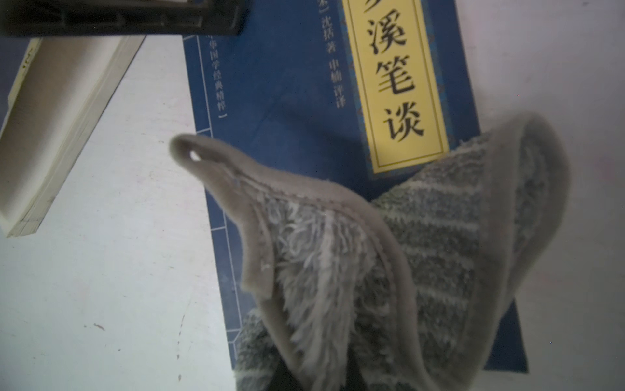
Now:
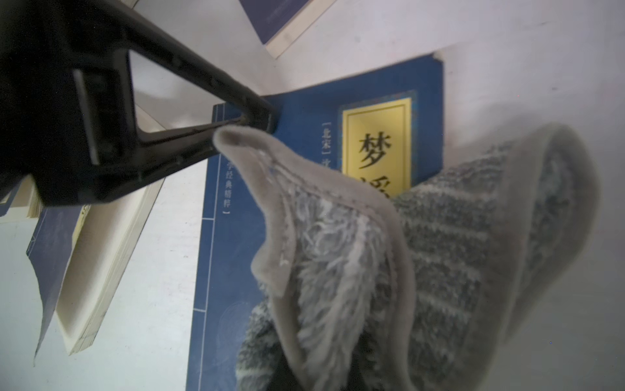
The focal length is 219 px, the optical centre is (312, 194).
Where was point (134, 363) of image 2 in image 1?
[91, 252]
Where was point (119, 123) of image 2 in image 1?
moved
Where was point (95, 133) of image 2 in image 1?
moved
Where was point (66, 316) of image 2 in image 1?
[4, 196]
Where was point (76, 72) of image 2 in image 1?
moved
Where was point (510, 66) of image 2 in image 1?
out of view
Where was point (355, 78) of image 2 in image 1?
out of view
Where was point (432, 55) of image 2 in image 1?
out of view
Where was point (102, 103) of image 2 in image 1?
moved
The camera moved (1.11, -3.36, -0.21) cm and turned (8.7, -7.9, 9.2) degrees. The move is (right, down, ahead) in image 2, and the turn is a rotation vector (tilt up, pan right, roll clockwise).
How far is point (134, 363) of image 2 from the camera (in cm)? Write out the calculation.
Match in image 1: (91, 252)
Lens distortion: small, but non-square pixels can throw off triangulation
Estimated depth ≈ 16.0 cm
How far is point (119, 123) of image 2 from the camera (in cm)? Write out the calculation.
Match in image 1: it moved, so can't triangulate
Estimated depth ≈ 8.2 cm
